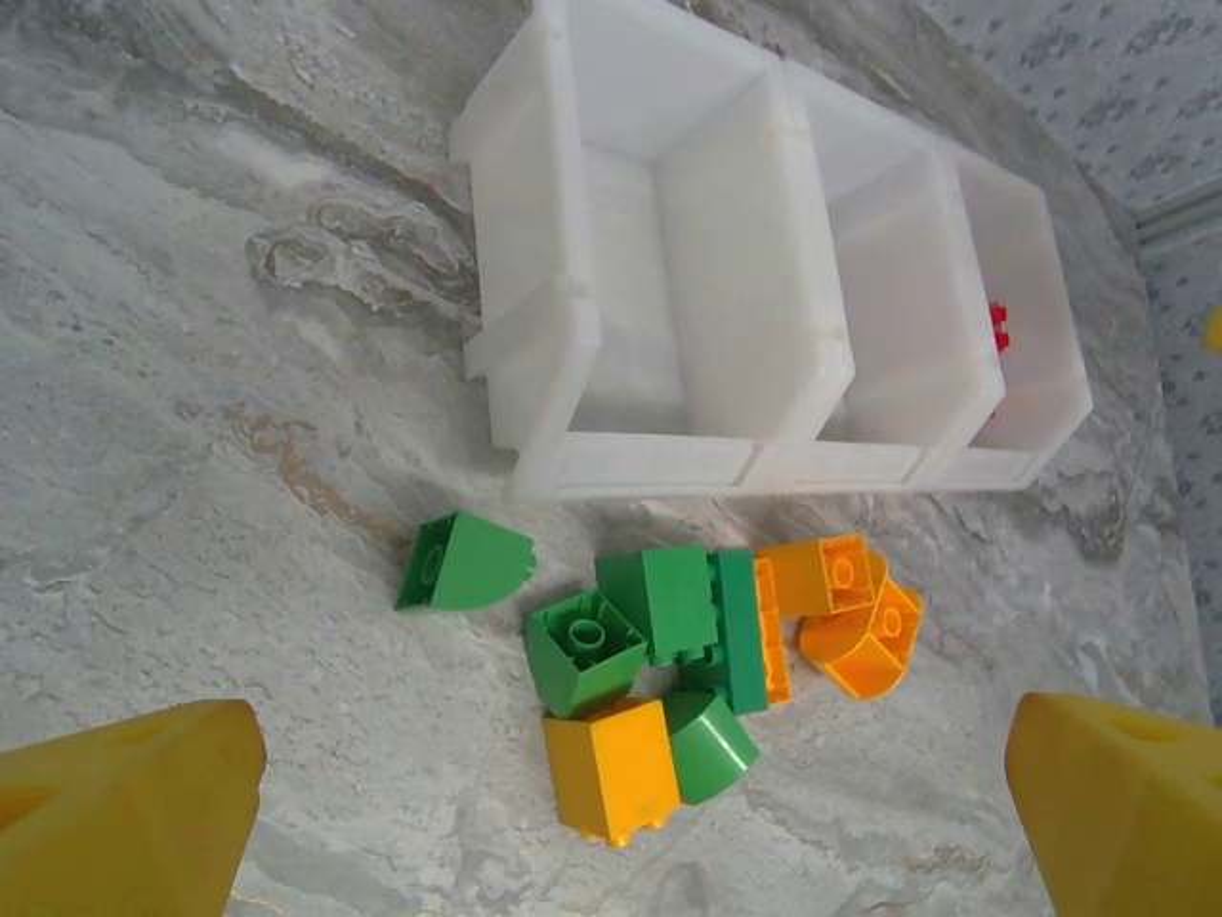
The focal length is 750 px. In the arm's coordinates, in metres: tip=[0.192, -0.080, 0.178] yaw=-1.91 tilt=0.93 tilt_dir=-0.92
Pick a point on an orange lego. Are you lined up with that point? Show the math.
Orange lego: at (613, 765)
Going straight down, the gripper lands at: (294, 705)
Offset right in the image ≈ 0.097 m
Offset up in the image ≈ -0.019 m
Image right, in the arm's axes = (cos(yaw), sin(yaw)) = (cos(-1.91), sin(-1.91)) = (-0.333, -0.943)
Image up, in the arm's axes = (-sin(yaw), cos(yaw)) = (0.943, -0.333)
Move = offset right × image right + offset up × image up = 0.097 × (-0.333, -0.943) + (-0.019) × (0.943, -0.333) = (-0.050, -0.085) m
Target = tip + move = (0.192, -0.080) + (-0.050, -0.085) = (0.142, -0.165) m
Length of the move = √((-0.050)² + (-0.085)²) = 0.099 m
Lined up (within 0.02 m)? 0.099 ≥ 0.02, so no
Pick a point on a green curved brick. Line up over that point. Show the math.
Green curved brick: at (472, 562)
Going straight down, the gripper lands at: (294, 705)
Offset right in the image ≈ 0.041 m
Offset up in the image ≈ 0.043 m
Image right, in the arm's axes = (cos(yaw), sin(yaw)) = (cos(-1.91), sin(-1.91)) = (-0.333, -0.943)
Image up, in the arm's axes = (-sin(yaw), cos(yaw)) = (0.943, -0.333)
Move = offset right × image right + offset up × image up = 0.041 × (-0.333, -0.943) + 0.043 × (0.943, -0.333) = (0.027, -0.053) m
Target = tip + move = (0.192, -0.080) + (0.027, -0.053) = (0.219, -0.133) m
Length of the move = √(0.027² + (-0.053)²) = 0.059 m
Already lined up (within 0.02 m)? 0.059 ≥ 0.02, so no
